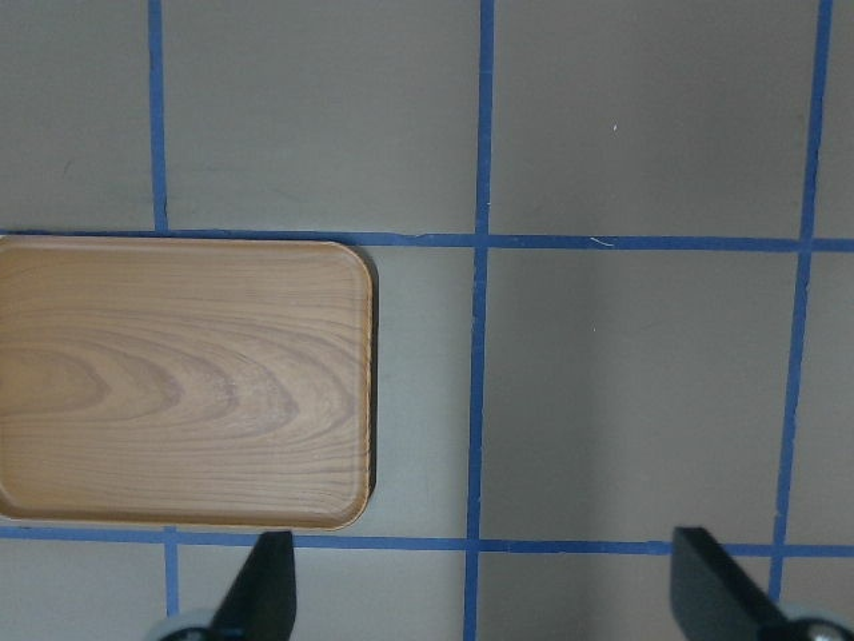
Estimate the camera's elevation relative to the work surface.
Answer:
approximately 47.3 centimeters
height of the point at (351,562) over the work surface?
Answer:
approximately 0.0 centimeters
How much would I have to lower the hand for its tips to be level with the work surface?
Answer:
approximately 32.0 centimeters
